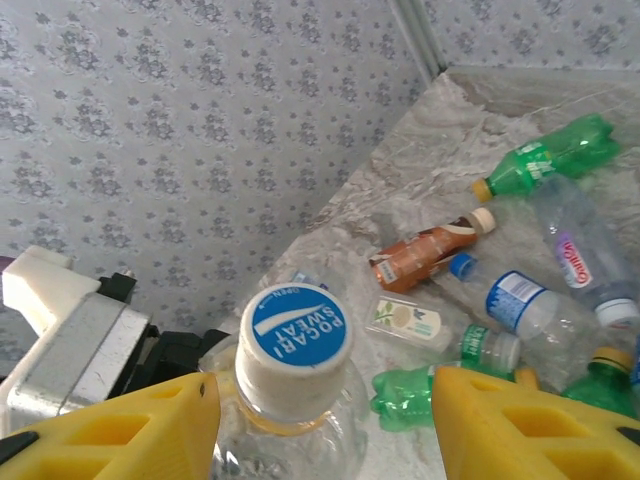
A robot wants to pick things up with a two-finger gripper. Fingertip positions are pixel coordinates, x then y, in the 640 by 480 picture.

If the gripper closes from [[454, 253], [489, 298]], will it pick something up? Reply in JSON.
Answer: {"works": false, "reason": "blocked"}

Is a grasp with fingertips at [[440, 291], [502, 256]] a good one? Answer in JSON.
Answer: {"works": true}

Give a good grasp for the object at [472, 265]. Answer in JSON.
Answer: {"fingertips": [[444, 279], [496, 268]]}

